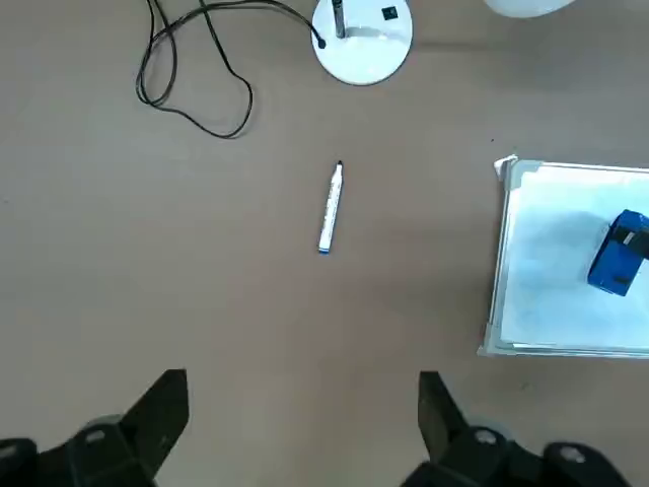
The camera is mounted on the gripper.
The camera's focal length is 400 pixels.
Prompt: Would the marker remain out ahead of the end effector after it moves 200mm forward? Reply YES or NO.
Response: YES

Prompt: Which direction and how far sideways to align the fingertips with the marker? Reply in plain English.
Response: Approximately 8mm right.

